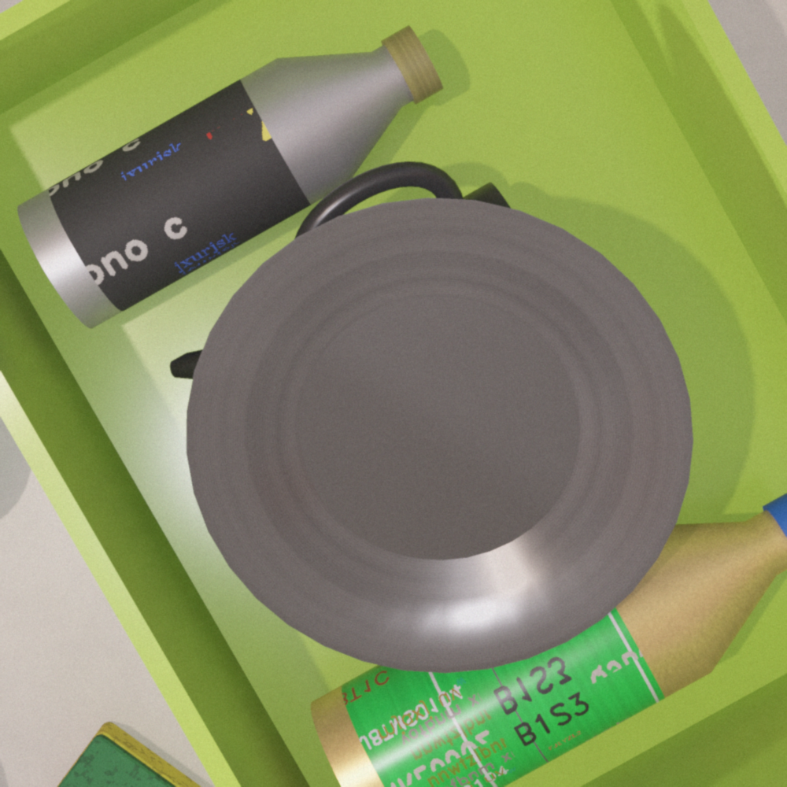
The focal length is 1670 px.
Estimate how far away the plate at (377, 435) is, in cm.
63.4
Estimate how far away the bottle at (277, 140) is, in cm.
67.3
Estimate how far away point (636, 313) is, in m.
0.616
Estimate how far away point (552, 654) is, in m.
0.673
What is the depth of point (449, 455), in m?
0.654
